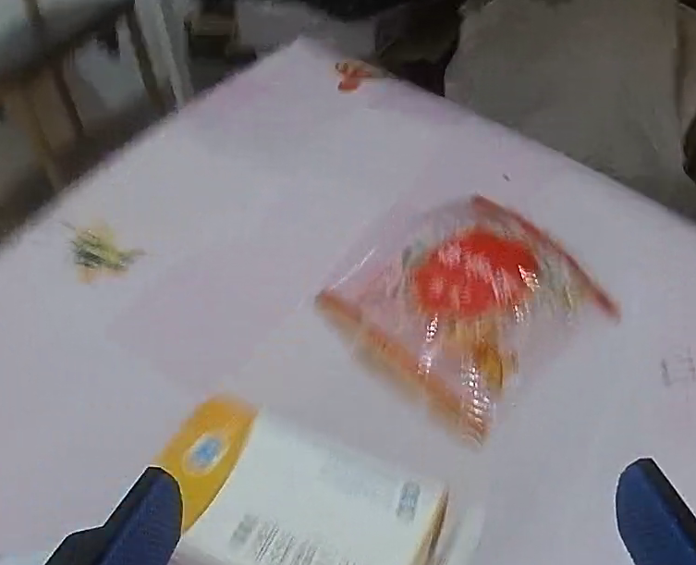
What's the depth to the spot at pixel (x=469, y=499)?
It's 24 cm away.
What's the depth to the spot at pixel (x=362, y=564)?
It's 19 cm away.
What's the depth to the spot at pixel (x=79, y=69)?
It's 133 cm away.
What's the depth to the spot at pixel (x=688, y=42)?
It's 90 cm away.
